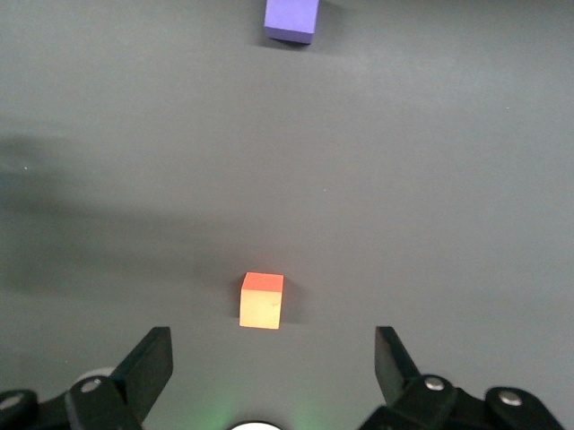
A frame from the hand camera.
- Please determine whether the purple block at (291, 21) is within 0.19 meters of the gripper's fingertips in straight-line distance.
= No.
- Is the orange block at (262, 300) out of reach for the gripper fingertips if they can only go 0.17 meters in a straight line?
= Yes.
